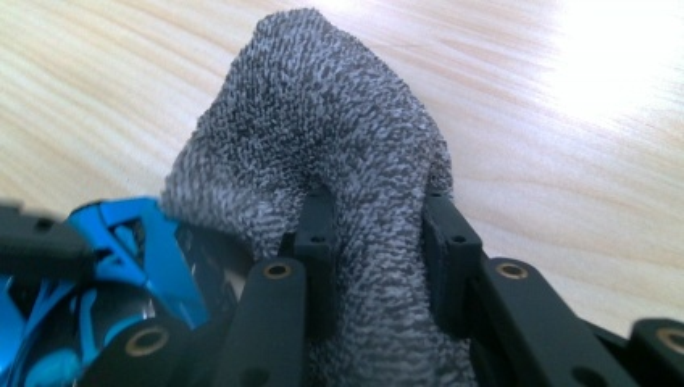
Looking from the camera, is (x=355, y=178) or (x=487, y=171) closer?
(x=355, y=178)

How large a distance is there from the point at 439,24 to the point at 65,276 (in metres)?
0.176

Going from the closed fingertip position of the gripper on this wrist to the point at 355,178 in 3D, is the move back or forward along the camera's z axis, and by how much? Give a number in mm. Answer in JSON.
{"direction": "back", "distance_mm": 30}

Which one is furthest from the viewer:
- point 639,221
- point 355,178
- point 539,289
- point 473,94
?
point 473,94

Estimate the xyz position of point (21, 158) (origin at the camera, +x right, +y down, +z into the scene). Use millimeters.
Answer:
(-130, -14, 142)

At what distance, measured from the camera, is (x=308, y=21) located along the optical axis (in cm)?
9.2

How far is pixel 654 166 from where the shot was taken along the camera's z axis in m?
0.133

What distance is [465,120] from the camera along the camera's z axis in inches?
5.71

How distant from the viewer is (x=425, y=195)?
8.6 cm

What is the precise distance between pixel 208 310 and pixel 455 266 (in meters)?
0.055

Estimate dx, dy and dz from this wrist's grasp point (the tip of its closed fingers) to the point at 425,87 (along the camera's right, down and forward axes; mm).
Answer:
(28, -52, 40)

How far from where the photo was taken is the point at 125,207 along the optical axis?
0.303ft

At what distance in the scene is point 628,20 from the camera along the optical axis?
0.550 feet

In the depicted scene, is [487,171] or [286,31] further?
[487,171]

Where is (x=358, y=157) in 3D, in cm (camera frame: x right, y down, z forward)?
(0.4, -0.8, 8.3)

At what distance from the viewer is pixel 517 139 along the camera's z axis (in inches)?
5.52

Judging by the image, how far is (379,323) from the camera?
0.223ft

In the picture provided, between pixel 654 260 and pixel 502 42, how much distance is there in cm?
10.8

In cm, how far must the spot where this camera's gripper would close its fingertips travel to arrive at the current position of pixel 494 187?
5.3

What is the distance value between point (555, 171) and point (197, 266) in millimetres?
129

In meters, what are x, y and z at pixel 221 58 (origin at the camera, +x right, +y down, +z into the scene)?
(-0.056, -0.063, 0.163)

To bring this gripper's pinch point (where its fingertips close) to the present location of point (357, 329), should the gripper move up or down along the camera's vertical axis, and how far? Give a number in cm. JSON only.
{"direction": "down", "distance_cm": 2.0}

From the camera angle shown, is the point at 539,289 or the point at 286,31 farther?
the point at 286,31

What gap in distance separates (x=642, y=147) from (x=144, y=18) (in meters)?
0.234

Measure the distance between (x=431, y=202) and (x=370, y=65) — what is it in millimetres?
38

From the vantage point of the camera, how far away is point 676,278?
11.6 cm

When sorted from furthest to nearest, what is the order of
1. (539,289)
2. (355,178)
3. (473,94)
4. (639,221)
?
(473,94)
(639,221)
(355,178)
(539,289)
